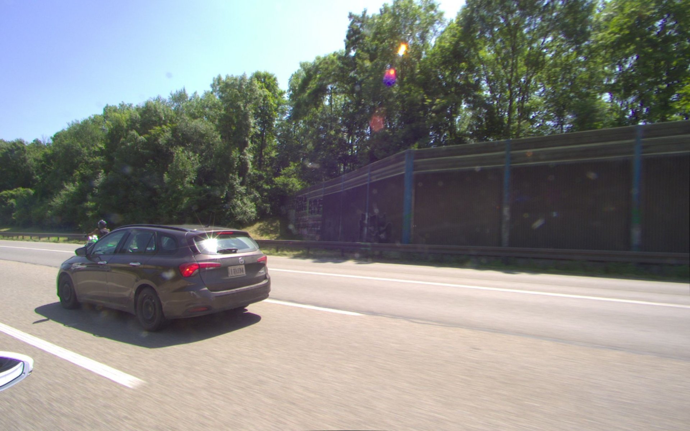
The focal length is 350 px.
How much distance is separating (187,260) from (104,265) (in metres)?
2.03

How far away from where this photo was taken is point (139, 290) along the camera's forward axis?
5.15 meters

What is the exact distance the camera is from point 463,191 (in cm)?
1480

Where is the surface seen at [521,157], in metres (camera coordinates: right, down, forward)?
(6.84, -2.41, 13.72)

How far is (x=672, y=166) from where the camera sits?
1128 cm

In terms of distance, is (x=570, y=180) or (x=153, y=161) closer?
(x=570, y=180)

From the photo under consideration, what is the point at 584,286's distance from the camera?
29.5 feet

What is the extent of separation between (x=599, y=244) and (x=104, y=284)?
46.8 ft

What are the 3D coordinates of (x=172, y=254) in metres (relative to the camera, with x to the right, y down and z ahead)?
(-2.42, 0.44, 4.95)

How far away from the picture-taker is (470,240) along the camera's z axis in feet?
47.7

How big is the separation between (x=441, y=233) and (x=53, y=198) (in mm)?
57608

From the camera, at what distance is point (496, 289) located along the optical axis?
8484 mm

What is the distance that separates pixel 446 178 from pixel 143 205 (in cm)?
3452

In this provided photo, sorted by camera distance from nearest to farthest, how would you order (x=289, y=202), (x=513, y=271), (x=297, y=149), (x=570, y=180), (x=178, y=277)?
(x=178, y=277) < (x=513, y=271) < (x=570, y=180) < (x=297, y=149) < (x=289, y=202)

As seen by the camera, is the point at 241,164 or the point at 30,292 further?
the point at 241,164

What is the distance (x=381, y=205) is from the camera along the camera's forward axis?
18223mm

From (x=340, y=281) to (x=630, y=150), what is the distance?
1074 centimetres

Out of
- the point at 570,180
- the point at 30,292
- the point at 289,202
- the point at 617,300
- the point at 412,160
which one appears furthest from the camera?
the point at 289,202

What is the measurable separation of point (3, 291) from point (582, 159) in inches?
682

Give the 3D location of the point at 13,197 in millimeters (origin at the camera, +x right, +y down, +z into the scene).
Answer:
(-57947, -4083, 61552)

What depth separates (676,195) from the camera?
11219mm

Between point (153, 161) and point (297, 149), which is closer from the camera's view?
point (297, 149)

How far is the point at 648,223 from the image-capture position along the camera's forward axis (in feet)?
37.9
